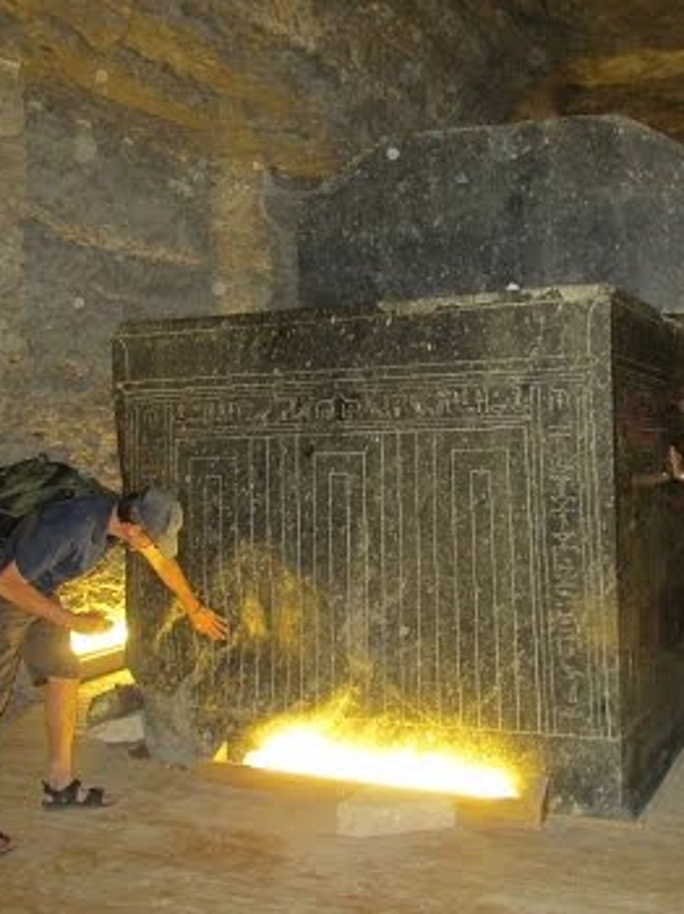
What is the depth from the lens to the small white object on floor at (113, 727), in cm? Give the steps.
Opposite edges: (89, 735), (143, 720)
Physical size parallel to the image plane ≈ 20.9 cm
Apparent size = √((143 - 89)² + (735 - 720)²) = 56 px
Focal length ≈ 950 px
Depth = focal length × physical size / apparent size = 950 × 20.9 / 56 = 354.6 cm
